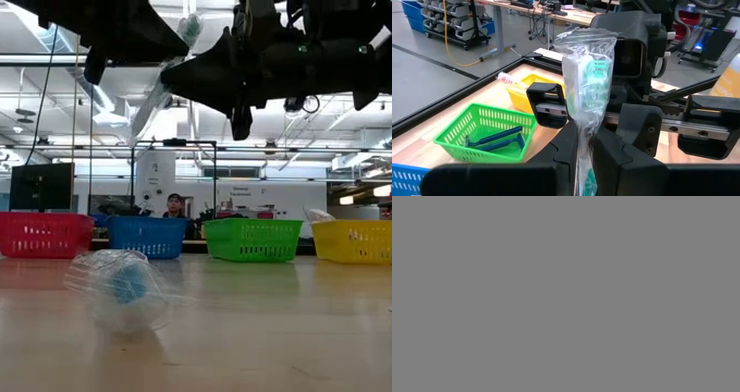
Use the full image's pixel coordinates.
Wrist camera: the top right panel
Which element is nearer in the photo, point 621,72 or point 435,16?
point 621,72

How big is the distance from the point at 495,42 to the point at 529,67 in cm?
281.6

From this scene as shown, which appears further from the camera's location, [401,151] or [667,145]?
[667,145]

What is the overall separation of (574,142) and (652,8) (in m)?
0.163

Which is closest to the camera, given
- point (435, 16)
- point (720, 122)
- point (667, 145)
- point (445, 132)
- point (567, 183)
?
point (567, 183)

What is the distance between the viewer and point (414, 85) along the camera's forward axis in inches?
73.85

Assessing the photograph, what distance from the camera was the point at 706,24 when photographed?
3.219 meters

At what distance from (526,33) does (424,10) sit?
168.1cm

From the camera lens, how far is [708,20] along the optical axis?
3177 millimetres

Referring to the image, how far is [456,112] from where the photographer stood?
1.390 feet

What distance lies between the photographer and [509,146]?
360 mm

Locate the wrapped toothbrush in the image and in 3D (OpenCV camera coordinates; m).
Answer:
(588, 92), at (0.011, -0.004, 0.094)

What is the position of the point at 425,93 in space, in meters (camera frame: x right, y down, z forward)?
(-1.450, -0.060, 1.786)

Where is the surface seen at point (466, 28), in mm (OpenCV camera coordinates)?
(-1525, -1071, 2629)

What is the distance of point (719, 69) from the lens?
327.3 cm

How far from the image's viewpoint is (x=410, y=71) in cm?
207.7

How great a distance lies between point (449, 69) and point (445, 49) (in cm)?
68.9

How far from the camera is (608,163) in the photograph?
68mm
